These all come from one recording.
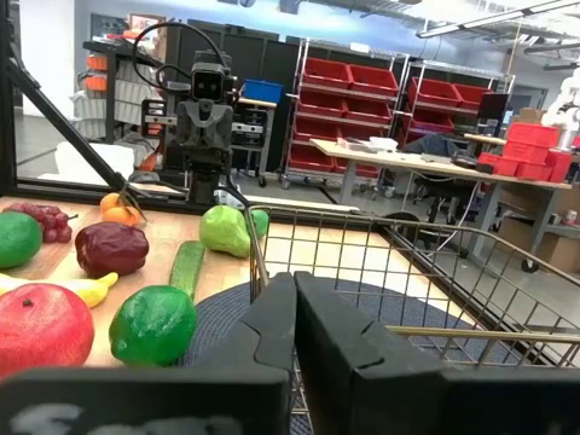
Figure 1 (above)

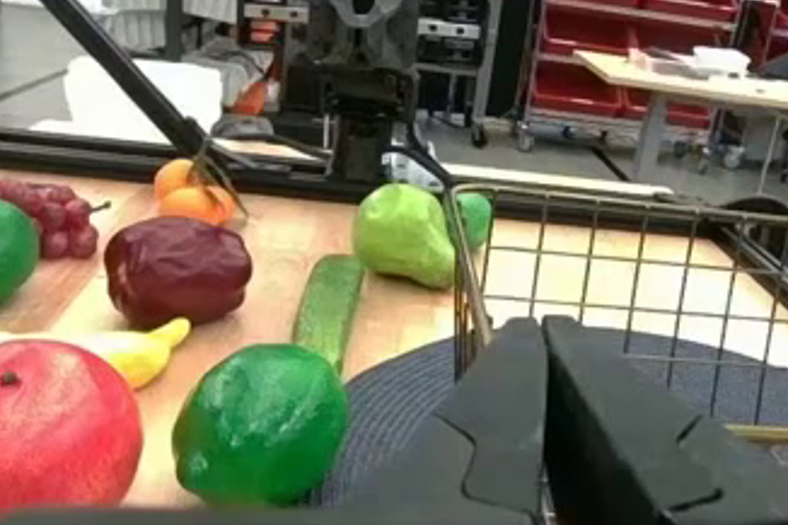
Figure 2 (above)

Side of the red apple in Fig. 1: left.
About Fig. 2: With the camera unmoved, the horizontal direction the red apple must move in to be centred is right.
